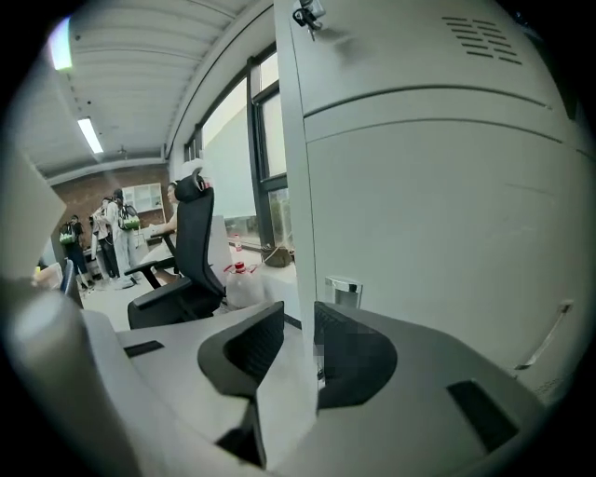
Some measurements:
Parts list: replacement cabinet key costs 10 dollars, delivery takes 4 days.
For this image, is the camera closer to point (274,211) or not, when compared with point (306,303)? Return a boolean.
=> False
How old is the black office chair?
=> I can't tell the chair's age from the photo.
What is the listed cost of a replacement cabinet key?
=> 10 dollars
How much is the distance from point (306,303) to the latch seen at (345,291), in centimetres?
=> 6.7 centimeters.
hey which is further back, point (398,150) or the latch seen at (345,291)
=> The latch seen at (345,291).
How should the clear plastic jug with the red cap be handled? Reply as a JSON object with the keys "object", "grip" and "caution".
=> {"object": "clear plastic jug with red cap", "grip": "hold it firmly by the handle or neck and keep it upright", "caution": "check that the cap is tight and avoid squeezing the sides"}
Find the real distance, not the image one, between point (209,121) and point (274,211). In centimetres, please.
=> 210.1 centimeters.
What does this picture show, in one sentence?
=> A fisheye view from a gripper shows a large pale cabinet on the right and an office-like room on the left, with a black swivel chair, windows and several people standing in the background.
